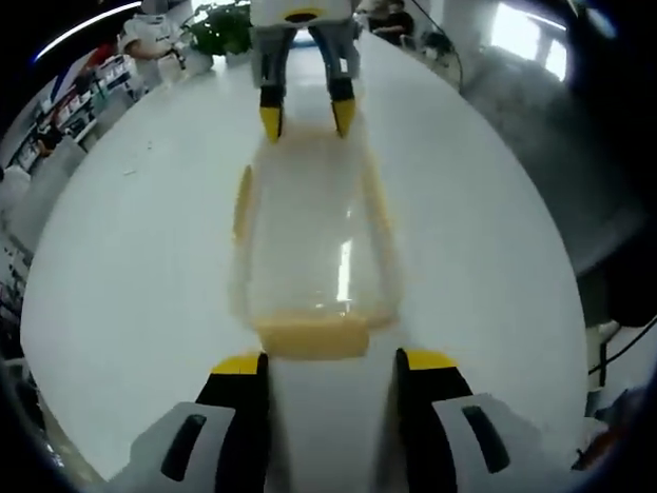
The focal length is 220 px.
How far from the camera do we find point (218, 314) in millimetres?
136

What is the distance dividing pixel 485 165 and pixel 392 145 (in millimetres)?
120

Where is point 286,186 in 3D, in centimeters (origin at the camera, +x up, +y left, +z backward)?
(5.2, 3.7, -18.7)

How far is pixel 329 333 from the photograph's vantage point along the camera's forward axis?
0.423ft

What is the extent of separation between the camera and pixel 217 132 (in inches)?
10.03

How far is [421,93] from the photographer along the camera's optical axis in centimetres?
31.0

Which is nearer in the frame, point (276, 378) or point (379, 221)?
point (276, 378)

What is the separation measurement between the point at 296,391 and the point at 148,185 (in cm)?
29.0

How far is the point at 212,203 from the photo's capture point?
0.186 m

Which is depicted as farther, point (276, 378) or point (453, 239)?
point (453, 239)

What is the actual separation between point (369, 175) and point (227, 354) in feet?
0.603

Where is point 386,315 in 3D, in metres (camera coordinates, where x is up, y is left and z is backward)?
(-0.044, -0.037, -0.134)

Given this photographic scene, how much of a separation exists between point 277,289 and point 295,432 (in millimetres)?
95

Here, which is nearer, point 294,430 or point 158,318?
point 294,430

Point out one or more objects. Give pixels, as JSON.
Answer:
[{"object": "glossy white round table", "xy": [124, 249]}, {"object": "clear plastic container", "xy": [312, 236]}]

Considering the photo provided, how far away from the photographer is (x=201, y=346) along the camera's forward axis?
125 mm

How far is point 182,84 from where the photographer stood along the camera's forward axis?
0.505m

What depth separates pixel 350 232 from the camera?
6.43 inches
